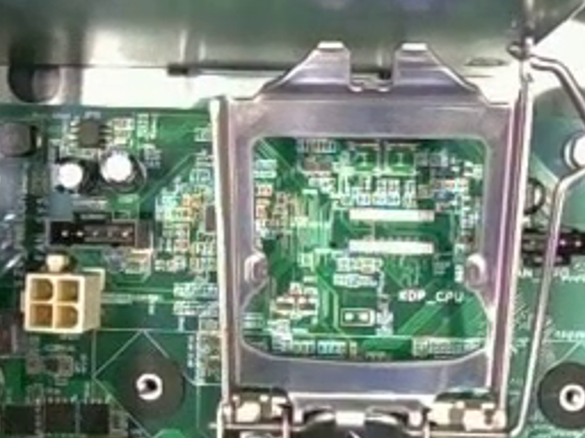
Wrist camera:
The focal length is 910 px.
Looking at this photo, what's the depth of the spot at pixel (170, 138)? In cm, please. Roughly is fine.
About 16 cm.

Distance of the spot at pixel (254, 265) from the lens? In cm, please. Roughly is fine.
16 cm from the camera.

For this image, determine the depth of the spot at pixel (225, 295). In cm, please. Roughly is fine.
Maybe 15 cm.

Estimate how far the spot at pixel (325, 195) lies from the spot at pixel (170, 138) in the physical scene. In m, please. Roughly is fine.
0.03 m

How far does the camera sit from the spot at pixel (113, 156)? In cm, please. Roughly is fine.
Somewhere near 16 cm.

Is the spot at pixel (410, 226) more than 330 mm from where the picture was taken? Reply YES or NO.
NO

